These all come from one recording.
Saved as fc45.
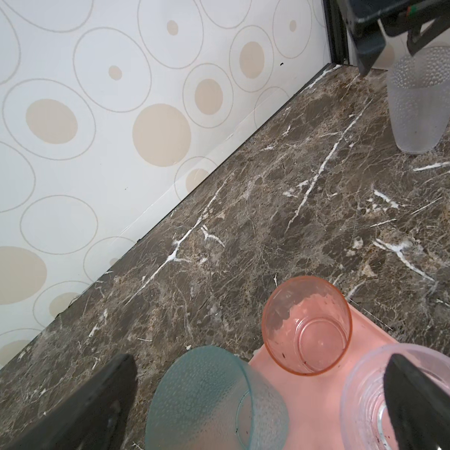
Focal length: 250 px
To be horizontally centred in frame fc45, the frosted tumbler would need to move left.
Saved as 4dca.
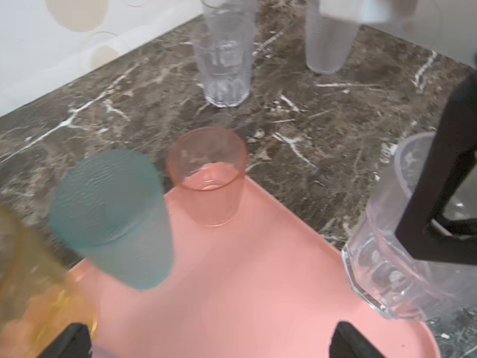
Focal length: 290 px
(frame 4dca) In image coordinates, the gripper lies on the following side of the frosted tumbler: right.
